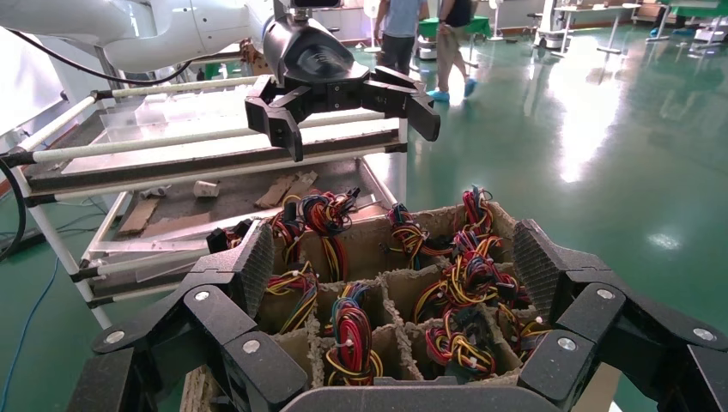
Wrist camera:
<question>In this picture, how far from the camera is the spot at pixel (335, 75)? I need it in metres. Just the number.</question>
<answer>0.328</answer>
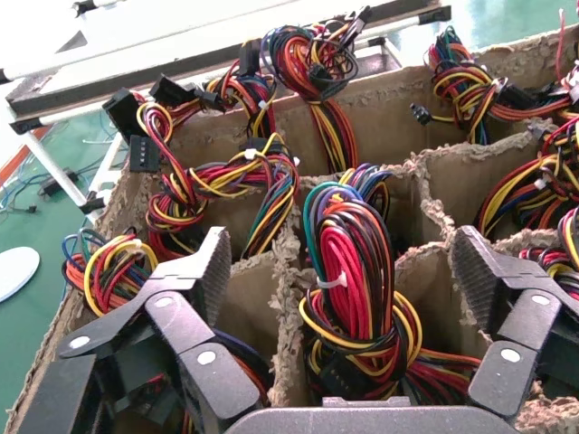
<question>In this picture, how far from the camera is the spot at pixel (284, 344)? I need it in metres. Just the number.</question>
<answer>0.179</answer>
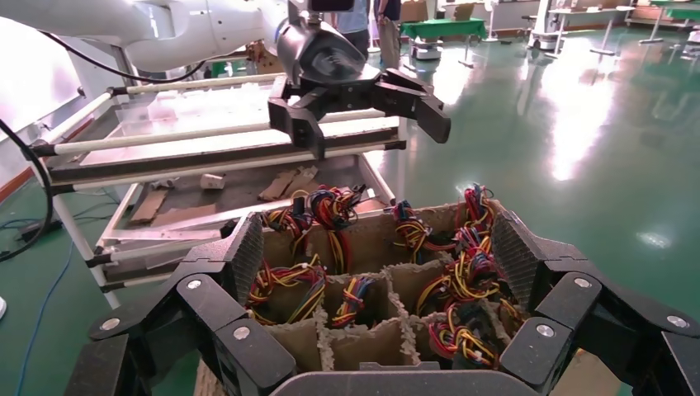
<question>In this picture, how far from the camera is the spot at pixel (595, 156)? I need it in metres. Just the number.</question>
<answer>2.475</answer>
